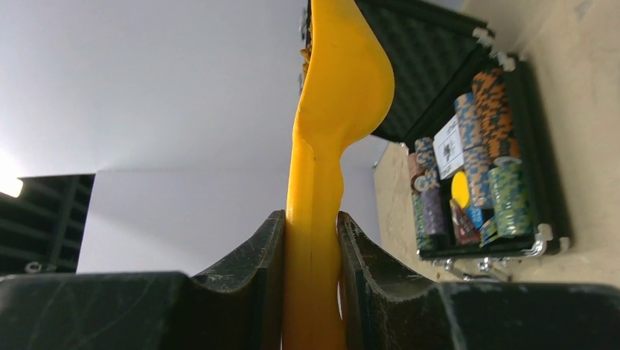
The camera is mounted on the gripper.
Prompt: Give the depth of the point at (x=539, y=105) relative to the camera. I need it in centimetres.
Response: 31.7 centimetres.

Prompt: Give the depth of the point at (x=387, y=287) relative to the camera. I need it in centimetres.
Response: 6.9 centimetres.

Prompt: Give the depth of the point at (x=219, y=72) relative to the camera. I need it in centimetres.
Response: 65.7 centimetres.

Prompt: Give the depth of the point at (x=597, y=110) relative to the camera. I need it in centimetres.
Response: 25.6 centimetres.

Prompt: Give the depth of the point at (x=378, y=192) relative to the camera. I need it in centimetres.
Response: 96.5 centimetres.

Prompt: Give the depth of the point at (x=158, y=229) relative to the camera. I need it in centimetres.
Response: 99.3 centimetres.

